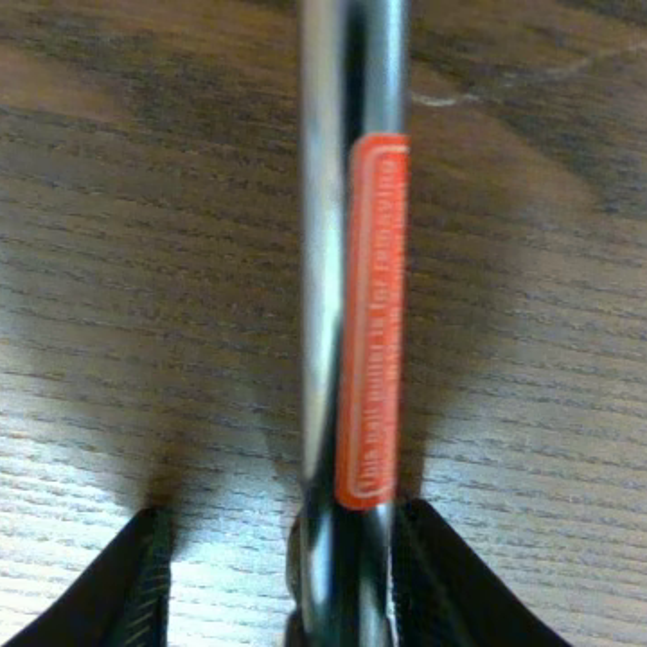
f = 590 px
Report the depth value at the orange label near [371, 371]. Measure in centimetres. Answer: Estimated at 7.5 cm.
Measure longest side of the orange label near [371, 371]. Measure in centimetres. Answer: Best guess, 4.9 cm.
